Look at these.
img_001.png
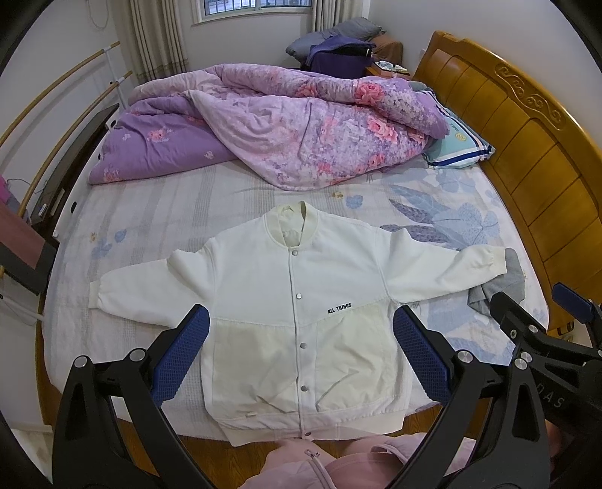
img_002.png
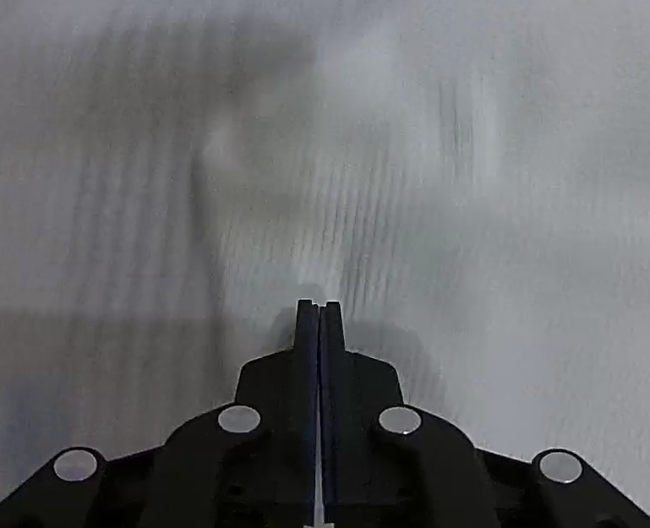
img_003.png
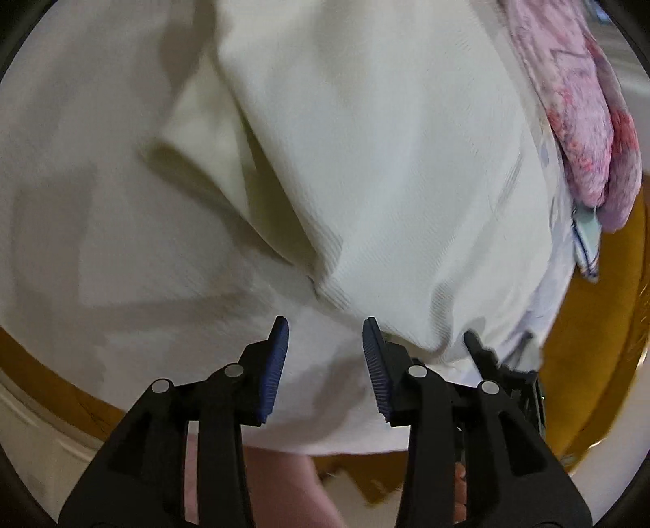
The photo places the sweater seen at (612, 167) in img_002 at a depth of 10 centimeters.
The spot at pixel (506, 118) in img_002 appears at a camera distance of 10 centimeters.
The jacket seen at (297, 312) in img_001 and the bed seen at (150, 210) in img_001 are 63 centimeters apart.
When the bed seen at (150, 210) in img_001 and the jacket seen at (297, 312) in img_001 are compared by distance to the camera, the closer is the jacket.
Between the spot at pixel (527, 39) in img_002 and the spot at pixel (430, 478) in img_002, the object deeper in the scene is the spot at pixel (527, 39) in img_002.
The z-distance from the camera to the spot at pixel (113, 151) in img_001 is 74 centimeters.
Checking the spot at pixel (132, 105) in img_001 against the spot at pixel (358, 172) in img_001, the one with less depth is the spot at pixel (358, 172) in img_001.
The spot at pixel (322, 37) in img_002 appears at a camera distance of 11 centimeters.
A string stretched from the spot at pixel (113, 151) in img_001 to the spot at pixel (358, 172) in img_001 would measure 108 centimeters.
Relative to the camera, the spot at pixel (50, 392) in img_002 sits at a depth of 12 centimeters.
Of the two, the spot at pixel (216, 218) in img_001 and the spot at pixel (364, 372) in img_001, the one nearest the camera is the spot at pixel (364, 372) in img_001.
